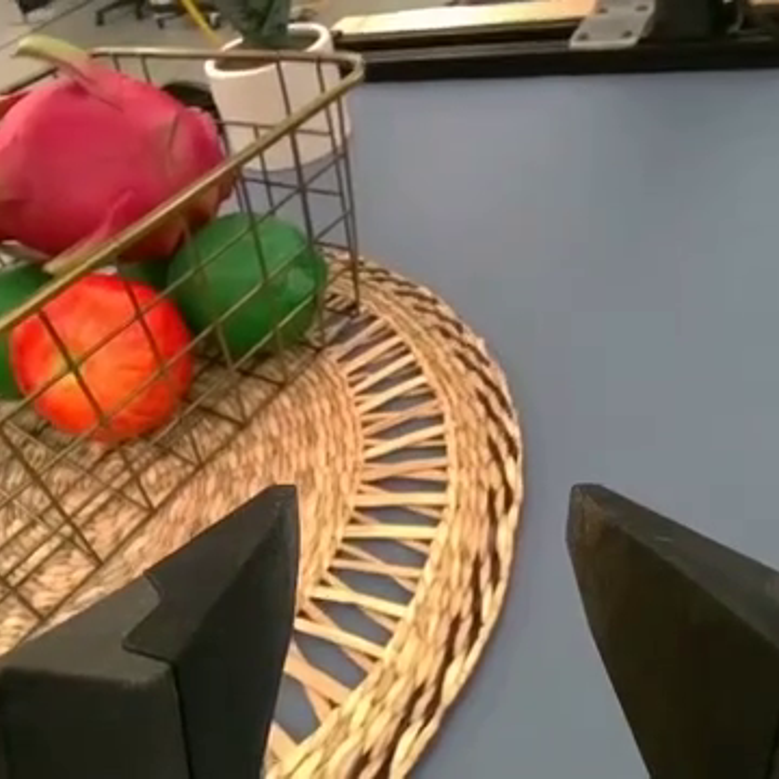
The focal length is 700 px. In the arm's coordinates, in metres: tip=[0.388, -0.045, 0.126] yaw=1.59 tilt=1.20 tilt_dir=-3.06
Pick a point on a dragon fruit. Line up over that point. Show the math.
Dragon fruit: pixel (83, 150)
Spot straight below the gripper: below the picture
Error right in the picture ≈ -0.136 m
Error up in the picture ≈ 0.226 m
Picture right, in the arm's axes = (cos(yaw), sin(yaw)) = (cos(1.59), sin(1.59)) = (-0.019, 1.000)
Picture up, in the arm's axes = (-sin(yaw), cos(yaw)) = (-1.000, -0.019)
Move = error right * picture right + error up * picture up = -0.136 * (-0.019, 1.000) + 0.226 * (-1.000, -0.019) = (-0.223, -0.140) m
Goal = tip + move = (0.388, -0.045) + (-0.223, -0.140) = (0.165, -0.185) m
Distance to move = sqrt((-0.223)^2 + (-0.140)^2) = 0.263 m
Already lined up (within 0.02 m)? 0.263 >= 0.02, so no
